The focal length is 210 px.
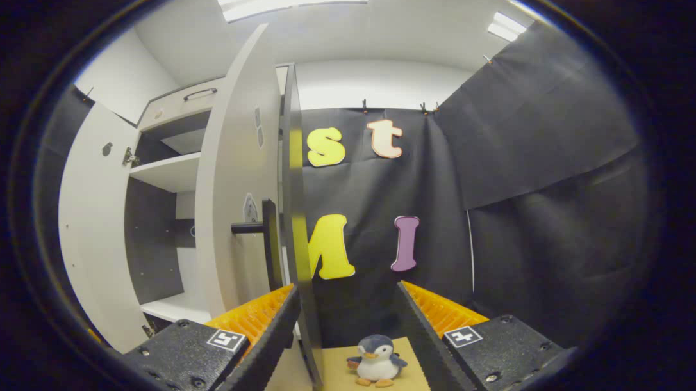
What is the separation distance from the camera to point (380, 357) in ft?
1.337

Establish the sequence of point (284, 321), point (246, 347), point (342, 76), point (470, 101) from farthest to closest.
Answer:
point (342, 76)
point (470, 101)
point (284, 321)
point (246, 347)

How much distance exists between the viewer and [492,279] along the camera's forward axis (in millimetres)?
719

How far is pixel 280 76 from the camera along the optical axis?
1.501 ft

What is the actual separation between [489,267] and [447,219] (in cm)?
36.2

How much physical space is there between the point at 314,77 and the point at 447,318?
5.235 feet

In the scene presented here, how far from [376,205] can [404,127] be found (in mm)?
551

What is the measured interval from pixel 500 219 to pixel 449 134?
0.590 meters

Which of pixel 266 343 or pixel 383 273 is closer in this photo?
pixel 266 343

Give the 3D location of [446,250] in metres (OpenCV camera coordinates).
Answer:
(0.496, 0.305, 0.911)

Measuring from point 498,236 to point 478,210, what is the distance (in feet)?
0.607

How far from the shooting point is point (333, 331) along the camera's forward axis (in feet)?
2.637

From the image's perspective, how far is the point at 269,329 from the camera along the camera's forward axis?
80mm

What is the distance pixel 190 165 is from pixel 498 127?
43.91 inches

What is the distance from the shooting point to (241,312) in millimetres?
91

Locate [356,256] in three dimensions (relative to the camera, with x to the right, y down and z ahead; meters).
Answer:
(0.041, 0.317, 0.895)

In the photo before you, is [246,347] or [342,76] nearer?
[246,347]

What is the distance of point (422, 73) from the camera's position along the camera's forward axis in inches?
52.34

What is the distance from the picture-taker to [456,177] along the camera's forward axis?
0.979 m

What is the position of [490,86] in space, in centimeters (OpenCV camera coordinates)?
(65.1, -57.3, 63.9)

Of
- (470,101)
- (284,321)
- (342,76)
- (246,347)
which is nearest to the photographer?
(246,347)

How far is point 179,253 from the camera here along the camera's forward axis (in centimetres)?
56.7

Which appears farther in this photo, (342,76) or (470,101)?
(342,76)
